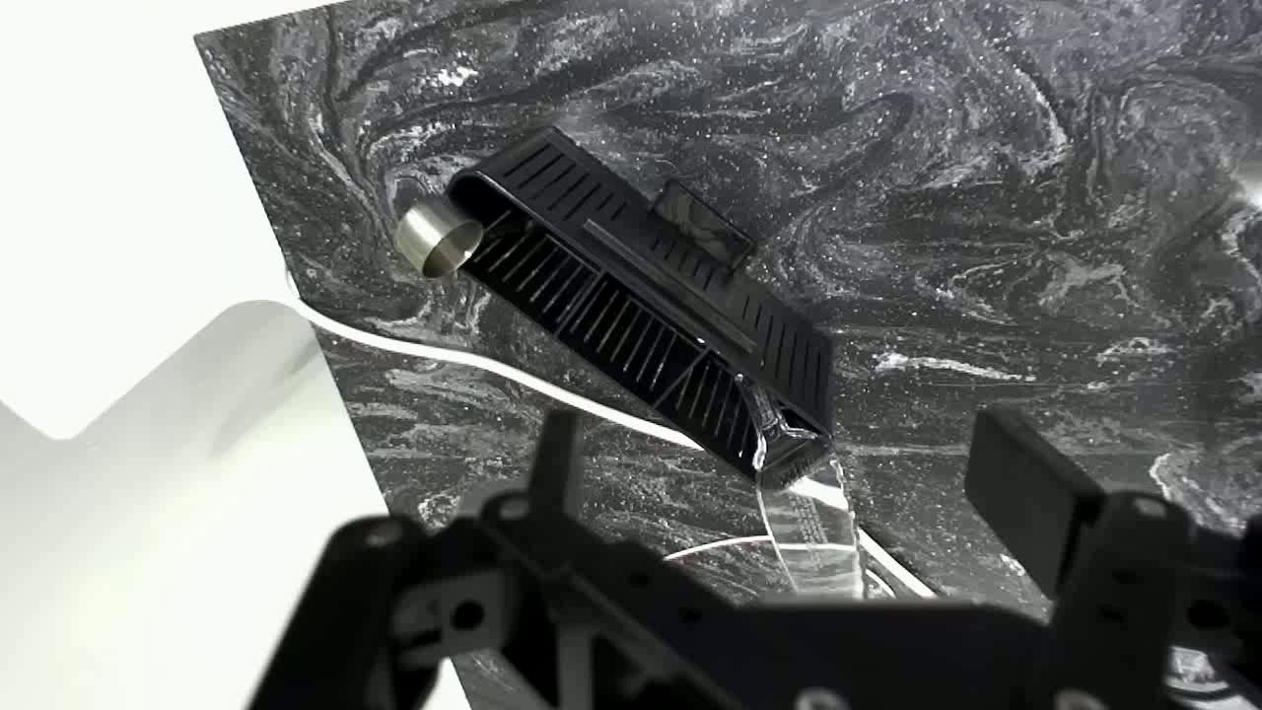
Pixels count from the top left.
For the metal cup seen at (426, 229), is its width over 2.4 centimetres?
Yes
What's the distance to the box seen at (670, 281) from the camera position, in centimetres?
42.2
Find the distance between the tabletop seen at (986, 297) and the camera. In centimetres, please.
47.1
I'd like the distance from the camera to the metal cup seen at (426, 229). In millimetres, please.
386
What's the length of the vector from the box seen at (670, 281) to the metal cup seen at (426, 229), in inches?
5.5
